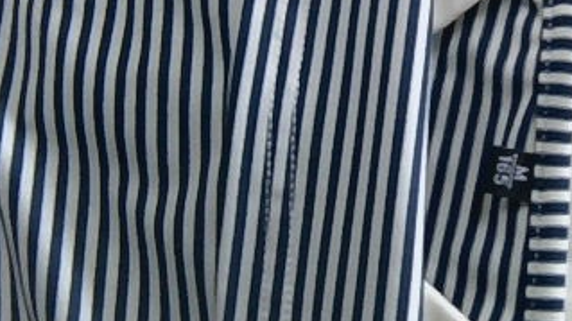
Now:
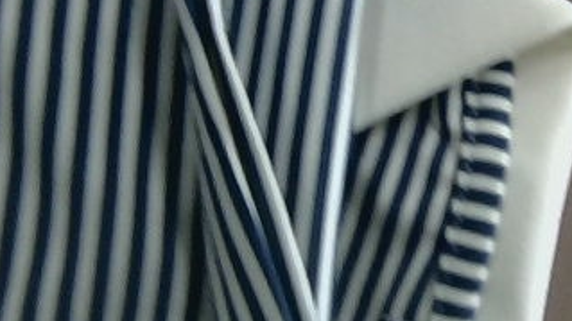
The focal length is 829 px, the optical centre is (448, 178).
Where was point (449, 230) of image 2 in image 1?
[541, 75]
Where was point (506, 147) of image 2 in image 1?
out of view
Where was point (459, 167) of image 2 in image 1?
[544, 26]
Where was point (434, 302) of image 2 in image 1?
[537, 132]
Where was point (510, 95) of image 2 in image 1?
out of view
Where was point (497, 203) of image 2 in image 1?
out of view
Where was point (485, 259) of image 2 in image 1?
out of view
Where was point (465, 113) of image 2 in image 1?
out of view
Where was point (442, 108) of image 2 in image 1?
out of view
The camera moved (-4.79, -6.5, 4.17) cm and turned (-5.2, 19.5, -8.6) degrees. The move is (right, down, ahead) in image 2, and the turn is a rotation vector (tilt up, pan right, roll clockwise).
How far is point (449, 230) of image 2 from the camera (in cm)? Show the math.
In image 1: (541, 75)
Lens distortion: small
Without the rotation = (541, 75) rotated by (5.2, -19.5, 8.6) degrees = (276, -11)
Disparity in y = -11 - 230 = -241 px
Pixels from centre = -11 - 178 = -189 px
Depth = (focal length * move down - pixels from centre * move ahead) / disparity = (829 * (-6.5) - (-189) * 4.17) / (-241) = (-5388.5 - (-788.13)) / (-241) = -4600.37 / (-241) = 19.1 cm
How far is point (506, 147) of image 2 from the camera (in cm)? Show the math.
In image 1: out of view, so can't triangulate
Depth by eye ~ 19.2 cm
